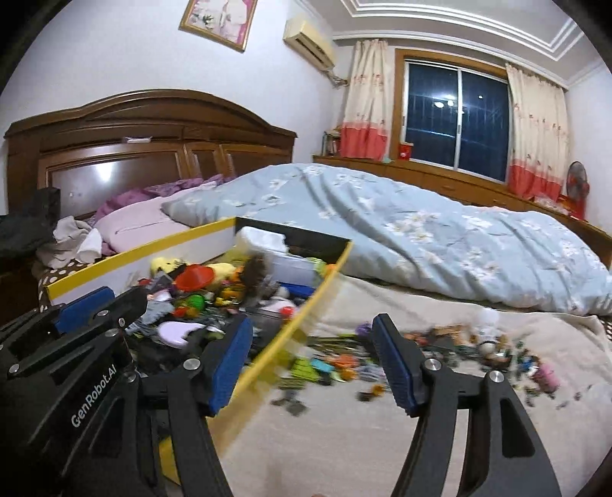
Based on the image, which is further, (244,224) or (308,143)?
(308,143)

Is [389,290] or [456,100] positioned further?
[456,100]

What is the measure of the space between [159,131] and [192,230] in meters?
0.824

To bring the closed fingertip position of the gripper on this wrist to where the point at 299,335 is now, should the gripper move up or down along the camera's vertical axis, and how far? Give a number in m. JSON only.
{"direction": "down", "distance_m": 0.057}

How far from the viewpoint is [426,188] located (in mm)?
2041

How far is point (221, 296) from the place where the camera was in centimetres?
31.8

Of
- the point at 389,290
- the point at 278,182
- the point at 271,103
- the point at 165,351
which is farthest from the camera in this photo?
the point at 271,103

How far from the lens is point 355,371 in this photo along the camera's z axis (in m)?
0.262

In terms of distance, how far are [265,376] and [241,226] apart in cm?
46.5

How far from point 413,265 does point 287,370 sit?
0.356m

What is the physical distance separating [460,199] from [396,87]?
1.501 meters

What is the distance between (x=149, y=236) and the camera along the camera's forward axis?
1.829 ft

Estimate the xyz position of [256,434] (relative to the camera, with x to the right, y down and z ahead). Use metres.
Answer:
(-0.053, 0.173, 0.174)

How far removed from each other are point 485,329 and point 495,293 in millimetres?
178

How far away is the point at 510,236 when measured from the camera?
0.509m

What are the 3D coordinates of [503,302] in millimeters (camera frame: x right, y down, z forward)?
(459, 112, 410)

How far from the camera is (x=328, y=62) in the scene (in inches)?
71.99

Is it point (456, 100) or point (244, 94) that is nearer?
point (244, 94)

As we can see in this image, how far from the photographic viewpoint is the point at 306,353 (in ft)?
0.971

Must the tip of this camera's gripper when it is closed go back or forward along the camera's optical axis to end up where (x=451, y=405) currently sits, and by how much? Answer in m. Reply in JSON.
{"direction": "back", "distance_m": 0.075}

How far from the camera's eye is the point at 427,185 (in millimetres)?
2027

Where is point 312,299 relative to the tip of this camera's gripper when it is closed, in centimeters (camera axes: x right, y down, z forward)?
(0.1, 1.4, 13.6)

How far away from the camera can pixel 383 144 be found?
221.3 cm

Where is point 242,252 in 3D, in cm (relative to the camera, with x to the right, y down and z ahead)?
(-13.7, -0.6, 45.7)

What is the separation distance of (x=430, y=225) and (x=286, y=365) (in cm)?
52.7

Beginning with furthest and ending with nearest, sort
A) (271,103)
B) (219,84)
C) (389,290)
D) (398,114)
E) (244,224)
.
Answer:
(398,114), (271,103), (219,84), (244,224), (389,290)

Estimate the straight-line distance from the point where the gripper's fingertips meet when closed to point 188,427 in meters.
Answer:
0.091
